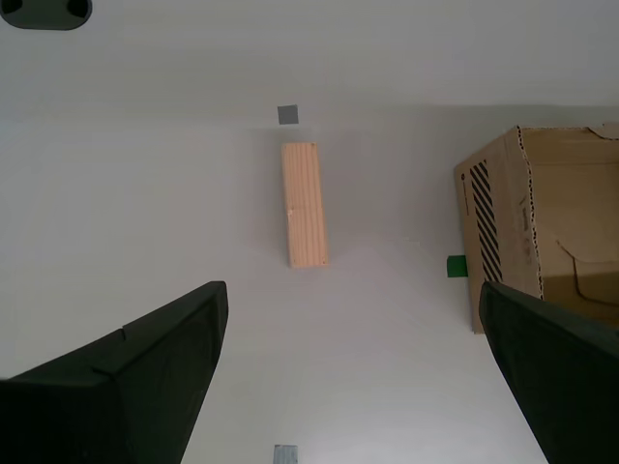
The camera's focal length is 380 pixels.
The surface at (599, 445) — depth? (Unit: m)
About 0.067 meters
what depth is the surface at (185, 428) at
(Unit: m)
About 0.082 meters
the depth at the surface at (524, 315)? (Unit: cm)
About 8.5 centimeters
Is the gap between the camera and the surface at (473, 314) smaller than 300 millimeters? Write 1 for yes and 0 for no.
0
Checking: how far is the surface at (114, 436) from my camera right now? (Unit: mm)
About 58 millimeters
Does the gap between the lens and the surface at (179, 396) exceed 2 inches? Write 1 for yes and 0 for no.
1
